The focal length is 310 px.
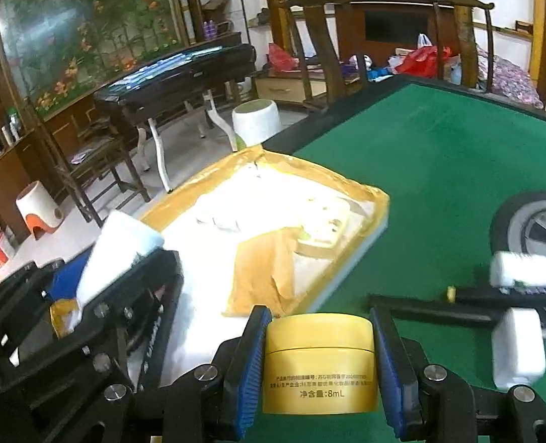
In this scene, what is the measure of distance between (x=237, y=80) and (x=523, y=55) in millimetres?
1865

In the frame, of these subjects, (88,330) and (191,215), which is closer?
(88,330)

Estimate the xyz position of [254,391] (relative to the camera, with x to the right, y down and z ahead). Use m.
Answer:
(-0.007, 0.050, 0.081)

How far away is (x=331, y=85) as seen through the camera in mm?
1096

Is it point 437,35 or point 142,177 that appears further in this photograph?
point 142,177

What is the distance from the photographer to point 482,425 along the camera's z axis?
52 millimetres

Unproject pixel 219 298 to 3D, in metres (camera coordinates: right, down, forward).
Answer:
(-0.041, 0.058, 0.226)

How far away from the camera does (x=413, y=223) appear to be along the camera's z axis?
27.6 centimetres

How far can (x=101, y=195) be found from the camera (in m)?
1.855

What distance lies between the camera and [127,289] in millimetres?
137

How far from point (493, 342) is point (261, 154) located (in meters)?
0.284

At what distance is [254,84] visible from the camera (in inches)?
98.53

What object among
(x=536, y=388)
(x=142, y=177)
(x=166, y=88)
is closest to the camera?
(x=536, y=388)

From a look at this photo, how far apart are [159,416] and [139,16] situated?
3123 mm

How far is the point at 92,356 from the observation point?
98mm

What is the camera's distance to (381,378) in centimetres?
8.3

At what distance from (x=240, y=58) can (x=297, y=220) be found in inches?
66.49

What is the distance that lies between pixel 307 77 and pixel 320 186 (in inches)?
39.88

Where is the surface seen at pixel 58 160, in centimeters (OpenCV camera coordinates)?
(-123.4, -35.6, 142.4)

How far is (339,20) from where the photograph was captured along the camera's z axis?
2.069 m

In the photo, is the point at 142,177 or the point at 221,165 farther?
the point at 142,177

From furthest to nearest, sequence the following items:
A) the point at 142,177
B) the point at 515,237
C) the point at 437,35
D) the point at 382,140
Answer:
1. the point at 142,177
2. the point at 437,35
3. the point at 382,140
4. the point at 515,237

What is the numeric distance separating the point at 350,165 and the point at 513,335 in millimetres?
276
